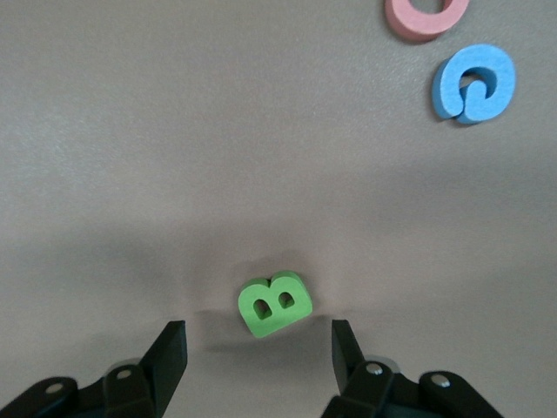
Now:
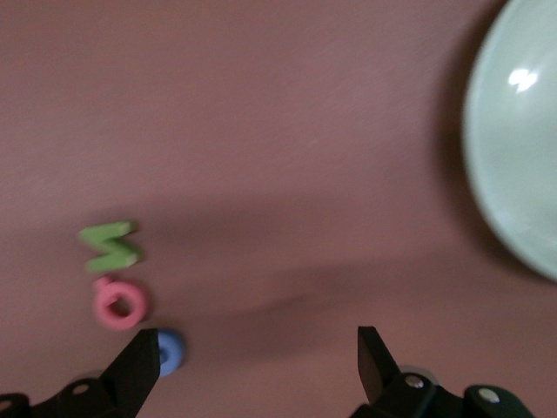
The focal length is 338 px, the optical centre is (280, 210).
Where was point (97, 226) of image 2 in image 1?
out of view
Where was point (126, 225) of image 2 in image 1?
out of view
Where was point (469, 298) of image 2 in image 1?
out of view
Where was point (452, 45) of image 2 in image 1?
out of view
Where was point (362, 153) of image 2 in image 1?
out of view
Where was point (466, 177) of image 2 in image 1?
out of view
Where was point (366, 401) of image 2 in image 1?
on the gripper
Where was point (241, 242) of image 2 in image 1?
out of view
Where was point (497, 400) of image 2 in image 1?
on the gripper
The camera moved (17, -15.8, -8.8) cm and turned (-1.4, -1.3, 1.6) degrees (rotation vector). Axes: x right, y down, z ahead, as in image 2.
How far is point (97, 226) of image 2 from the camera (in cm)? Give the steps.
Match in image 1: out of view, so can't triangulate
Estimated depth ≈ 21.3 cm
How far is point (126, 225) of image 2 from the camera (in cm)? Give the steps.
Match in image 1: out of view, so can't triangulate
Estimated depth ≈ 21.5 cm
